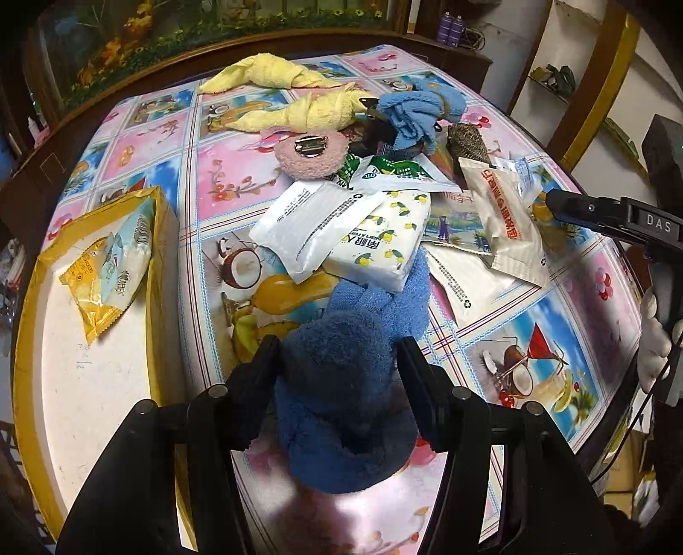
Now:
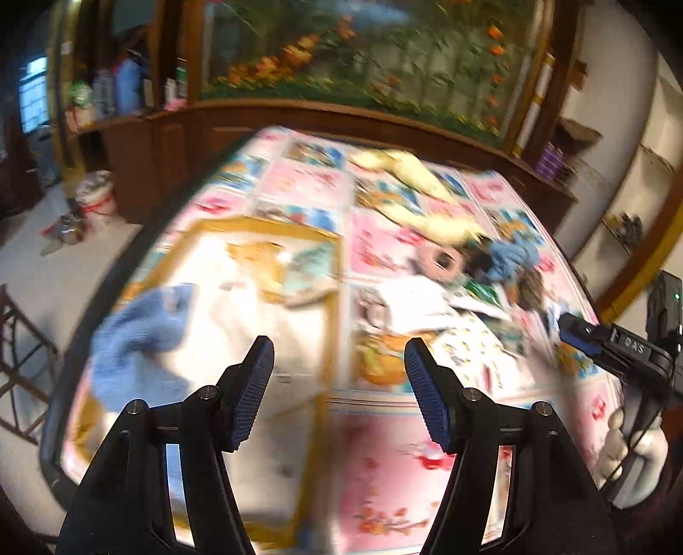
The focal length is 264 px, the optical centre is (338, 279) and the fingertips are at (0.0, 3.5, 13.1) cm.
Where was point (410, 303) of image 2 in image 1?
[288, 227]
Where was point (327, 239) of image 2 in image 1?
[145, 198]
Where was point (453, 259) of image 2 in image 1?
[326, 139]
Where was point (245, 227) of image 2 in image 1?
[77, 236]
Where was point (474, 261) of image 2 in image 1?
[370, 136]
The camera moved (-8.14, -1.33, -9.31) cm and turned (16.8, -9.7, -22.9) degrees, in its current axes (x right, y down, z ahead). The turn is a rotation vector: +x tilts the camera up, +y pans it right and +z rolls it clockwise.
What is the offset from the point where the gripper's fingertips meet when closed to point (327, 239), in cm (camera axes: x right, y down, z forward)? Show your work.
In image 1: (145, 198)
Lens distortion: too large to triangulate
Estimated depth ≈ 29.1 cm
Right of the camera = (x − centre x) × depth / focal length = (327 − 338) × 29.1 / 264 = -1.2 cm
Down from the camera = (y − centre y) × depth / focal length = (239 − 279) × 29.1 / 264 = -4.4 cm
From the fingertips = (right, down, depth) − fingertips = (-1.2, -4.4, 29.1) − (0.0, 3.5, 13.1) = (-1.2, -7.9, 16.0) cm
Would the fingertips close on that exact spot? no
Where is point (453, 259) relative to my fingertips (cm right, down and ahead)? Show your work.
In image 1: (326, 139)
Lens distortion: too large to triangulate
Estimated depth ≈ 28.5 cm
Right of the camera ≈ 13.4 cm
Down from the camera ≈ -2.3 cm
From the fingertips = (right, down, depth) − fingertips = (13.4, -2.3, 28.5) − (0.0, 3.5, 13.1) = (13.4, -5.8, 15.4) cm
Would the fingertips close on that exact spot? no
